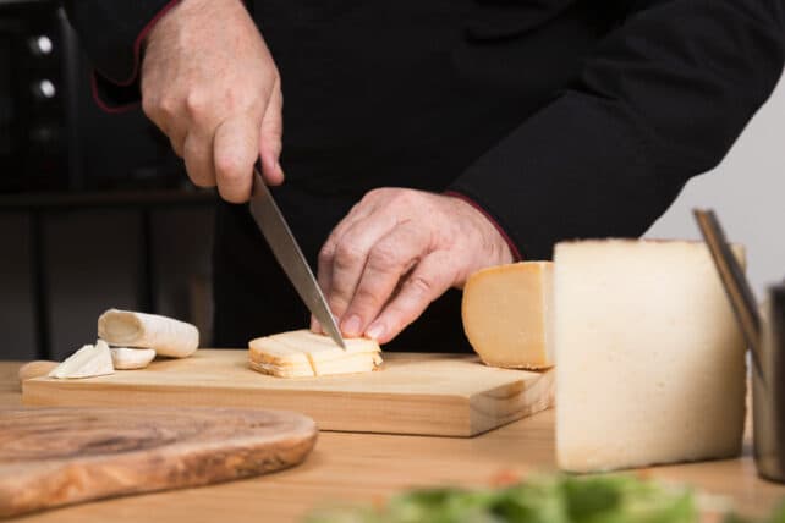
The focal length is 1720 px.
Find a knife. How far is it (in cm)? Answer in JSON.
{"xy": [290, 256], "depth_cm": 129.0}
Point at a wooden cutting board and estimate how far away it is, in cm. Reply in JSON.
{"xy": [323, 397], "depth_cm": 112.8}
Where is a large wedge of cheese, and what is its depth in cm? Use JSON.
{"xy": [644, 356], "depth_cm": 96.8}
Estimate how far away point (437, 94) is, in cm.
142.9
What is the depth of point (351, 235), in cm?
128.8
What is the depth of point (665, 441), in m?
0.976
